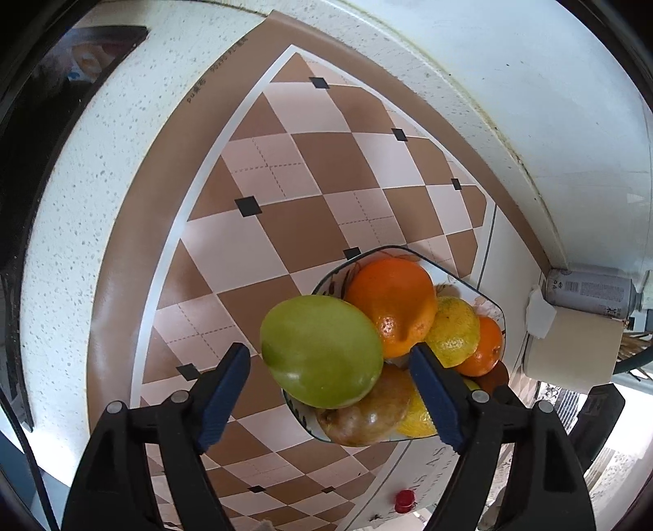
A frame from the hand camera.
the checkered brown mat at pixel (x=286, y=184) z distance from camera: 15.6 cm
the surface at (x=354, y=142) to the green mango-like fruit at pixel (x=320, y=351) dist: 15.7 cm
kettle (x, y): kettle not found
